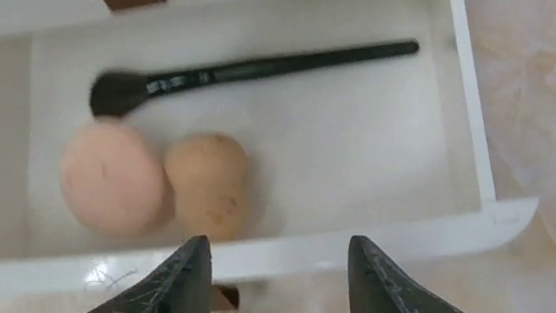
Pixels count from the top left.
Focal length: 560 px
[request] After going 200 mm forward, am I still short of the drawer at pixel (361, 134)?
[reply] No
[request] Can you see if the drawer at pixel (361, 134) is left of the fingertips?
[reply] No
